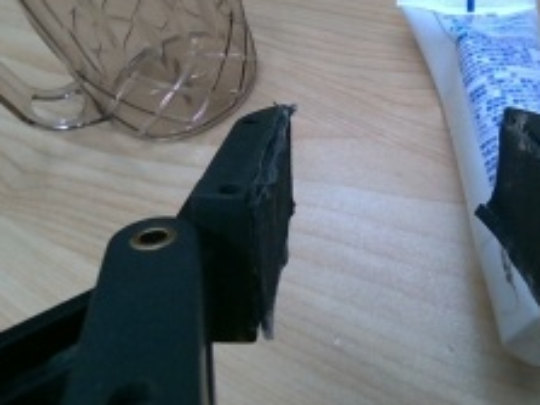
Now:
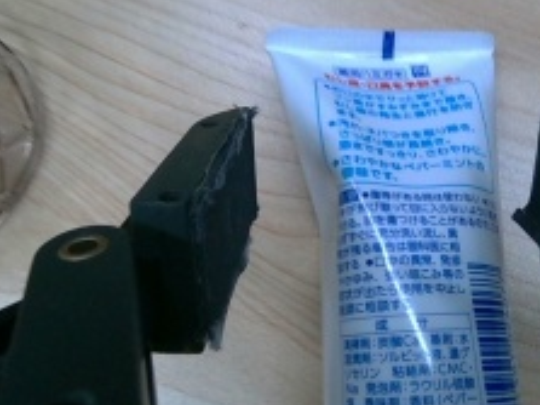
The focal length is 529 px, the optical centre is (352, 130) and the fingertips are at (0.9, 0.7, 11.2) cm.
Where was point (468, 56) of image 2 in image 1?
[521, 8]
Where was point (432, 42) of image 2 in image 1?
[497, 1]
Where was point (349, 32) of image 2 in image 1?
out of view
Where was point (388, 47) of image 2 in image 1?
[470, 4]
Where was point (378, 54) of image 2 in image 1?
[465, 8]
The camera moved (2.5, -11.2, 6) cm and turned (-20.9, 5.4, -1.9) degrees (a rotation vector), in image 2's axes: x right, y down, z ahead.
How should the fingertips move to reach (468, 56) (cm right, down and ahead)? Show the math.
In image 1: (521, 8)
Lens distortion: small
With the camera's turn undone = (521, 8) rotated by (20.9, -5.4, 1.9) degrees = (498, -212)
Parallax in y = -212 - 56 = -268 px
Pixels from centre = -212 - 130 = -342 px
Depth = (focal length * move down - pixels from centre * move ahead) / parallax = (529 * (-11.2) - (-342) * 6) / (-268) = (-5924.8 - (-2052)) / (-268) = -3872.8 / (-268) = 14.5 cm
Right of the camera = (x - centre x) * depth / focal length = (468 - 352) * 14.5 / 529 = 3.2 cm
Down from the camera = (y - centre y) * depth / focal length = (56 - 130) * 14.5 / 529 = -2.0 cm
From the fingertips = (right, down, depth) - fingertips = (3.2, -2.0, 14.5) - (0.9, 0.7, 11.2) = (2.3, -2.7, 3.3) cm
Would closing now pinch that exact spot? no
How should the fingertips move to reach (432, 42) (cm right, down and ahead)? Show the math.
In image 1: (497, 1)
Lens distortion: small
With the camera's turn undone = (497, 1) rotated by (20.9, -5.4, 1.9) degrees = (473, -223)
Parallax in y = -223 - 42 = -265 px
Pixels from centre = -223 - 130 = -353 px
Depth = (focal length * move down - pixels from centre * move ahead) / parallax = (529 * (-11.2) - (-353) * 6) / (-265) = (-5924.8 - (-2118)) / (-265) = -3806.8 / (-265) = 14.4 cm
Right of the camera = (x - centre x) * depth / focal length = (432 - 352) * 14.4 / 529 = 2.2 cm
Down from the camera = (y - centre y) * depth / focal length = (42 - 130) * 14.4 / 529 = -2.4 cm
From the fingertips = (right, down, depth) - fingertips = (2.2, -2.4, 14.4) - (0.9, 0.7, 11.2) = (1.3, -3.1, 3.2) cm
Would closing now pinch that exact spot? no
